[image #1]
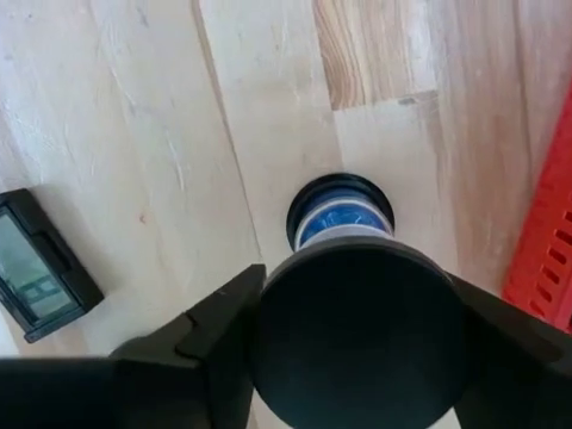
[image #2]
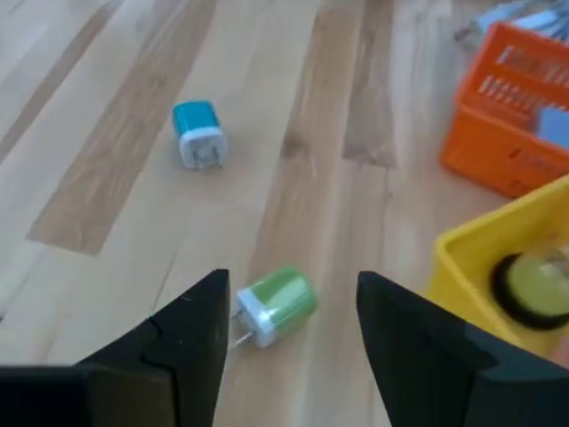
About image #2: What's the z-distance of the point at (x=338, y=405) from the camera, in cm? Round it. 20
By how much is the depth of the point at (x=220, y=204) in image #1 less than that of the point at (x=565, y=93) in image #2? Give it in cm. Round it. 14
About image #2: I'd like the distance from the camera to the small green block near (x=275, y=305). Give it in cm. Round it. 20
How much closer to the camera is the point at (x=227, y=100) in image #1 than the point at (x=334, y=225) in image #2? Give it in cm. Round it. 9
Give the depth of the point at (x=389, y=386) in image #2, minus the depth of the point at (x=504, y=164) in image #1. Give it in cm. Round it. -7
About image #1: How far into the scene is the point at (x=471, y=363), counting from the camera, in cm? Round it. 8
